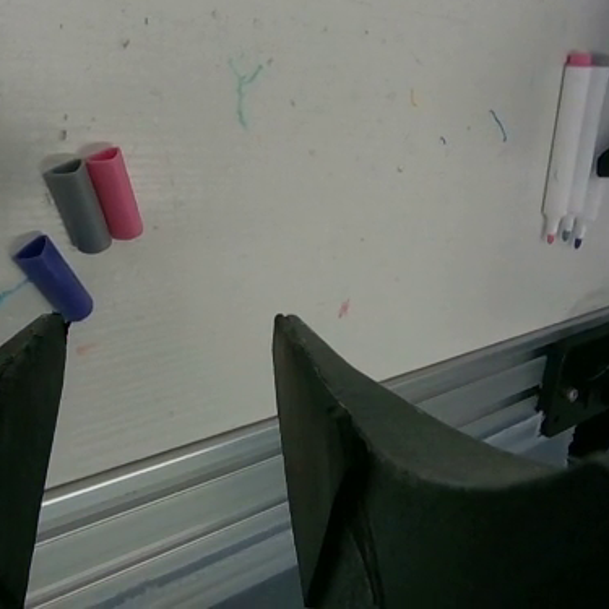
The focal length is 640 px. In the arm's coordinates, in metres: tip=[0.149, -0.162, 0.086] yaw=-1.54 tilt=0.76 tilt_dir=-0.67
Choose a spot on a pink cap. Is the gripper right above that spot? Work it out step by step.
Pink cap: pixel (107, 169)
Spot straight below the gripper: (65, 241)
Gap right in the image ≈ 0.014 m
Gap up in the image ≈ 0.024 m
Image right, in the arm's axes = (cos(yaw), sin(yaw)) = (cos(-1.54), sin(-1.54)) = (0.031, -1.000)
Image up, in the arm's axes = (-sin(yaw), cos(yaw)) = (1.000, 0.031)
Move = gap right × image right + gap up × image up = 0.014 × (0.031, -1.000) + 0.024 × (1.000, 0.031) = (0.024, -0.013) m
New position = tip + move = (0.149, -0.162) + (0.024, -0.013) = (0.173, -0.175) m
Length of the move = √(0.024² + (-0.013)²) = 0.027 m
Lined up (within 0.02 m)? 0.027 ≥ 0.02, so no
